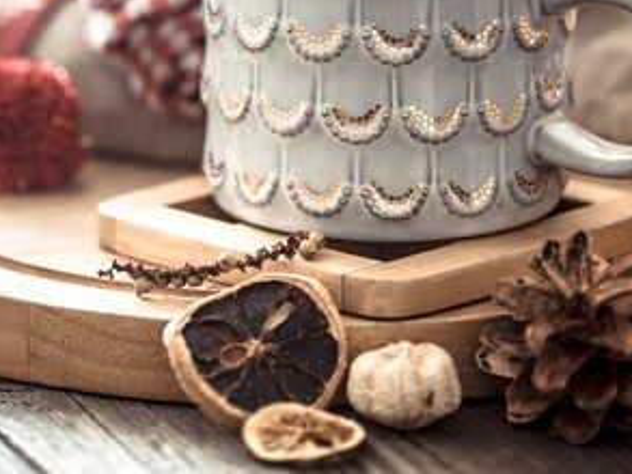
[INFO] the brown berry sprig longest dimension: 5.4cm
[INFO] object width the dried orange slice at (259, 347): 4.0cm
[INFO] distance from camera to the brown berry sprig: 68.5cm
[INFO] camera proximity the red crochet ball at (14, 123) vs the dried orange slice at (259, 347): the dried orange slice
